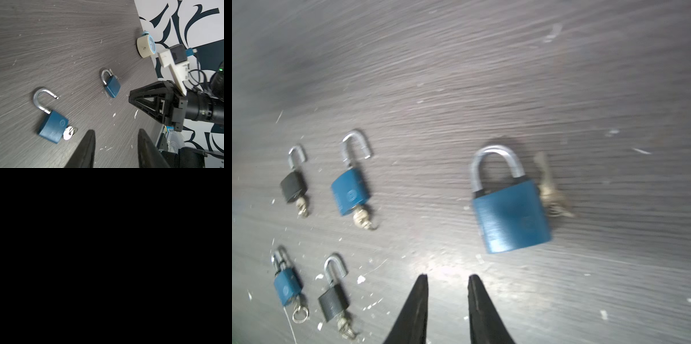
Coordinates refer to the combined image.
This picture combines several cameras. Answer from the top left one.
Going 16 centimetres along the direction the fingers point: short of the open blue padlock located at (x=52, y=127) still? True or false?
False
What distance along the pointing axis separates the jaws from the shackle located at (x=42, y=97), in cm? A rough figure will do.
Approx. 10 centimetres
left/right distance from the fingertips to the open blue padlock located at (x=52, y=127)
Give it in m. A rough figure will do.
Left by 0.10 metres
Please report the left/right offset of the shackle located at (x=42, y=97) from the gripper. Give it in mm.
Left by 118 millimetres
